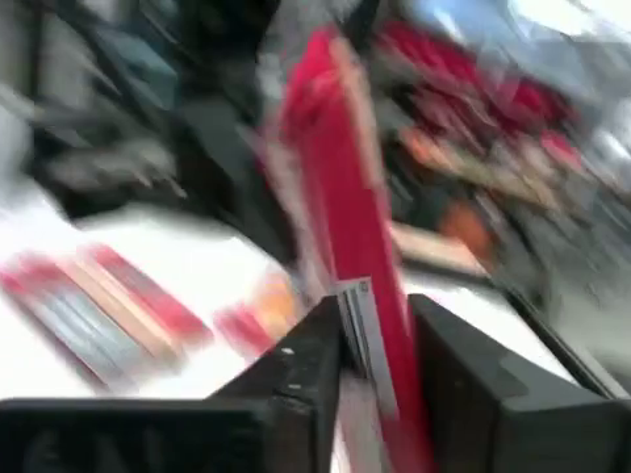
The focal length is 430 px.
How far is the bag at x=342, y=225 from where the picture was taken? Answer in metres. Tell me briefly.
Looks like 0.08 meters.
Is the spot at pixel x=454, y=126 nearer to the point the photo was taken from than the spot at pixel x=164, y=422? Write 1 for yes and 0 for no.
0
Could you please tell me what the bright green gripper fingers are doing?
The gripper fingers are black rather than bright green, and they are around a red object.
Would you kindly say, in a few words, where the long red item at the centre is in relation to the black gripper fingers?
Between the fingers
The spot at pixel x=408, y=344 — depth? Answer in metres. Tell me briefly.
Close to 0.09 meters.
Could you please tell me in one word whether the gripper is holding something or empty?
Holding
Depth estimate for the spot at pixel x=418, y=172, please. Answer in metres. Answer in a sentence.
I'd estimate 2.89 meters.
